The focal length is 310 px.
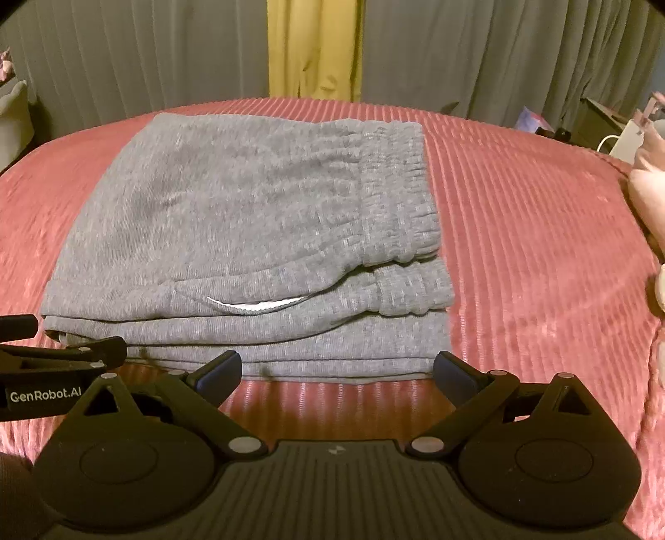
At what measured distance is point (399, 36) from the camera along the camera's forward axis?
83.4cm

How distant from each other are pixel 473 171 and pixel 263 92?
3.356 ft

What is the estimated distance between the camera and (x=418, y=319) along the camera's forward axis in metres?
0.197

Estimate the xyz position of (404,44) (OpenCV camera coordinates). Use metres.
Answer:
(0.235, -0.866, 0.862)

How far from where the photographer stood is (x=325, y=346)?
0.188 metres

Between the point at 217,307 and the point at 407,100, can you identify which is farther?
the point at 407,100

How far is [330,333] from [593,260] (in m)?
0.306

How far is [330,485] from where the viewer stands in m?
0.046

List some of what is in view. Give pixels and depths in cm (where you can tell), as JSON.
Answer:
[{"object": "cable", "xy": [608, 137]}, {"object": "yellow panel", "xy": [316, 46], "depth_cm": 89.4}, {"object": "elastic waistband", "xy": [399, 195], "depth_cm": 19.5}]

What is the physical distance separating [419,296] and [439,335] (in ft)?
0.104

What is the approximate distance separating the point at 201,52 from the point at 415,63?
31.91 inches

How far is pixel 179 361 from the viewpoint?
18.3cm

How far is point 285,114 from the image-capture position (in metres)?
0.419

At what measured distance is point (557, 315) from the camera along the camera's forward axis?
22.2 centimetres

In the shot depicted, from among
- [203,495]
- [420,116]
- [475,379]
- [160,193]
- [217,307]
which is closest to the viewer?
[203,495]

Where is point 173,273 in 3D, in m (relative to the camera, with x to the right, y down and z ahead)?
(-0.114, -0.006, 0.190)

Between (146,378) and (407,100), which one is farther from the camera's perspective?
(407,100)

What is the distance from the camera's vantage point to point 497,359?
19.9 centimetres
